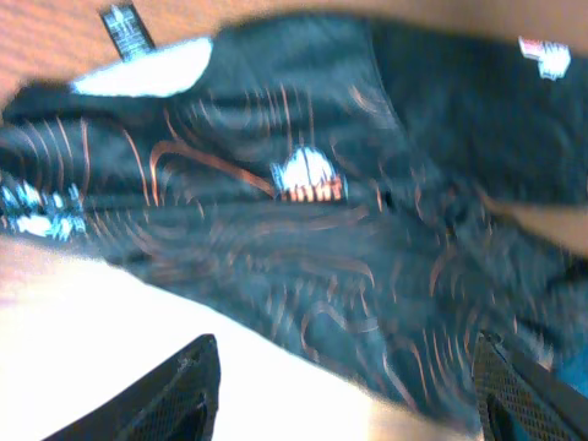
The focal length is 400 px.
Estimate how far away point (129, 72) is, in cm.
34.7
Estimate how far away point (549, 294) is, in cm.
40.8
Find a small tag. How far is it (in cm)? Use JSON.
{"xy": [125, 28], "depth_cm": 34.3}
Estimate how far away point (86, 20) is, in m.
0.34
